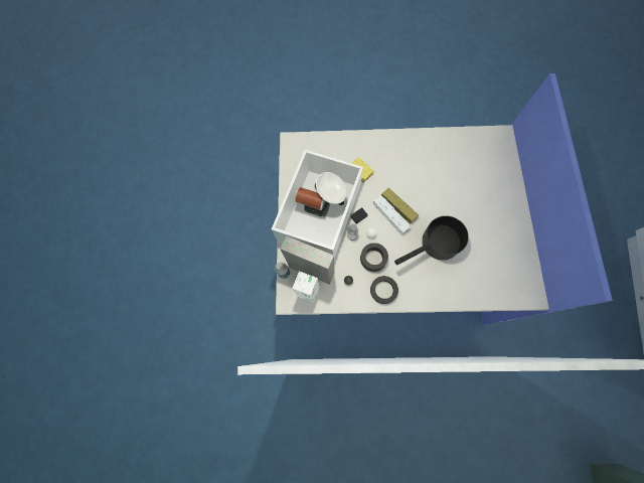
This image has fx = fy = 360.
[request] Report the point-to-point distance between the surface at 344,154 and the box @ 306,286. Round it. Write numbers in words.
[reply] seventy-one centimetres
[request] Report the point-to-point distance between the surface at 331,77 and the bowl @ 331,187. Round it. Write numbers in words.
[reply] one hundred fifty-three centimetres
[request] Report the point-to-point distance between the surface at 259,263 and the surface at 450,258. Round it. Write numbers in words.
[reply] one hundred twenty-two centimetres
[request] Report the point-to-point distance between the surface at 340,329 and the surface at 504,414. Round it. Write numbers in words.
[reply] one hundred centimetres
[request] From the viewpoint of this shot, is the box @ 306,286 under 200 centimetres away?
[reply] yes
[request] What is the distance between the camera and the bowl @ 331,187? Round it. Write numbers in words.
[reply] one hundred fifty-three centimetres
